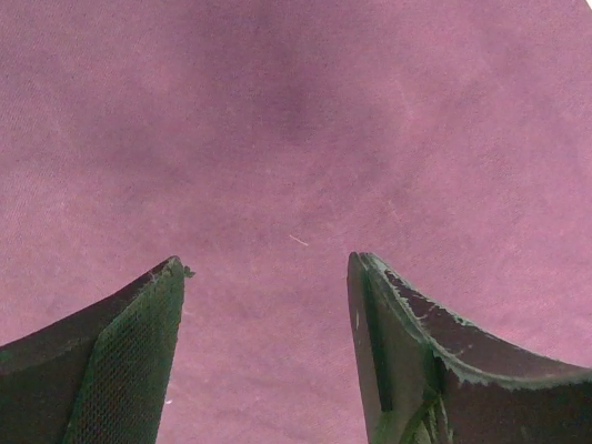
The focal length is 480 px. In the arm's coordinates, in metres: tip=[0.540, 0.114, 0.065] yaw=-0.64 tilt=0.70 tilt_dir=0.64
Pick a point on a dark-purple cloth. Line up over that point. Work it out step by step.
Dark-purple cloth: pixel (262, 91)
Spot straight below the gripper: (249, 221)
Error right in the image ≈ 0.005 m
Error up in the image ≈ 0.051 m
Image right, in the arm's axes = (cos(yaw), sin(yaw)) = (cos(-0.64), sin(-0.64)) = (0.802, -0.597)
Image up, in the arm's axes = (-sin(yaw), cos(yaw)) = (0.597, 0.802)
Move = error right * image right + error up * image up = 0.005 * (0.802, -0.597) + 0.051 * (0.597, 0.802) = (0.034, 0.038) m
Target = tip + move = (0.540, 0.114) + (0.034, 0.038) = (0.574, 0.152) m
Length of the move = sqrt(0.034^2 + 0.038^2) = 0.051 m
Lined up before the move (within 0.02 m)? 0.051 >= 0.02, so no
